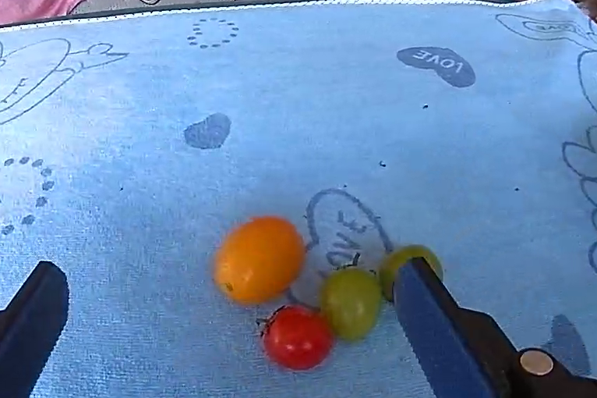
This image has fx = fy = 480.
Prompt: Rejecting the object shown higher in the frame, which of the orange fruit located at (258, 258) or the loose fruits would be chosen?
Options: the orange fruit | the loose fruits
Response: the loose fruits

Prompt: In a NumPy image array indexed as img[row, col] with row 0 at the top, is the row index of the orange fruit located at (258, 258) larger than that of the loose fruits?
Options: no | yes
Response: no

